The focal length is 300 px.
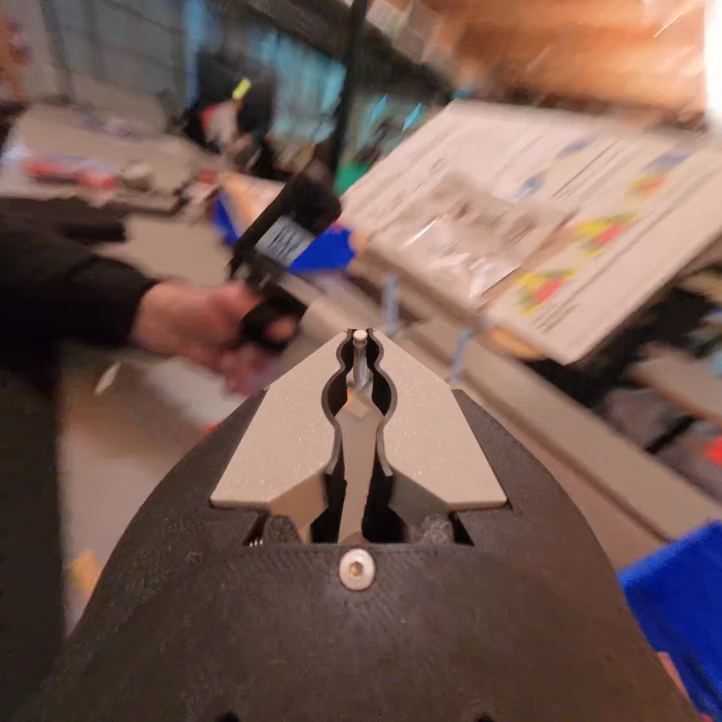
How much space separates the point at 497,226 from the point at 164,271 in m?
0.518

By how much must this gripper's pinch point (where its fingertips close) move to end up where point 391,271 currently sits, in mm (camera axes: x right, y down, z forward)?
(41, -109, 267)

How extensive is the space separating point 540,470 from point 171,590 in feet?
0.247

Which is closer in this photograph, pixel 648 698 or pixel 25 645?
pixel 648 698

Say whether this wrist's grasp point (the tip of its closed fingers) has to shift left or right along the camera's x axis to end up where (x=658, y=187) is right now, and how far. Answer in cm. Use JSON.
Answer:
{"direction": "right", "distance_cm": 29.6}

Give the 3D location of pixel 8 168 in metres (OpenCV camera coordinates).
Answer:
(-0.780, -0.427, 0.671)

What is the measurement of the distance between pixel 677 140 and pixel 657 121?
19.670 feet

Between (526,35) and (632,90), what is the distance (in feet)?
5.655

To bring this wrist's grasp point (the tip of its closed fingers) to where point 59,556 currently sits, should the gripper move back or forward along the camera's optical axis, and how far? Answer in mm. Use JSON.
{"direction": "forward", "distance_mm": 42}

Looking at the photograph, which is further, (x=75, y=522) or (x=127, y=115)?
(x=127, y=115)

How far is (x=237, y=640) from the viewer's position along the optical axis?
4.2 centimetres

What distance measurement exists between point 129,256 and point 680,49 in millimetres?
6225

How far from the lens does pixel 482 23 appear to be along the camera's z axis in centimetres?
455.8

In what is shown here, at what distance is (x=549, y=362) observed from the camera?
1357 millimetres

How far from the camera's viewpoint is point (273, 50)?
4466 mm

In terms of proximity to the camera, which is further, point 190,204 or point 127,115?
point 127,115

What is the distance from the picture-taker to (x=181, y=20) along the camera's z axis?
4092 millimetres

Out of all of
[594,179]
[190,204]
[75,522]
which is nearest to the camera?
[75,522]

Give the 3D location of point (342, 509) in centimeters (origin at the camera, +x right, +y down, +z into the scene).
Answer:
(-1.7, 13.6, 27.6)

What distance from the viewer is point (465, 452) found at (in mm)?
74

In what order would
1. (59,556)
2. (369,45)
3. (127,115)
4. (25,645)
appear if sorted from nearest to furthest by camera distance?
(25,645), (59,556), (127,115), (369,45)

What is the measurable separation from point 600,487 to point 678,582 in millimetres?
131

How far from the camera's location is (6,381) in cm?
26.5

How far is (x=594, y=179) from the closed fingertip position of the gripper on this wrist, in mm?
366

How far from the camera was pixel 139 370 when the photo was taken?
0.337 m

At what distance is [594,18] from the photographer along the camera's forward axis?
3.719 m

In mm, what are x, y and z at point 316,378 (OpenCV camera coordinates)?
(-14, 6, 99)
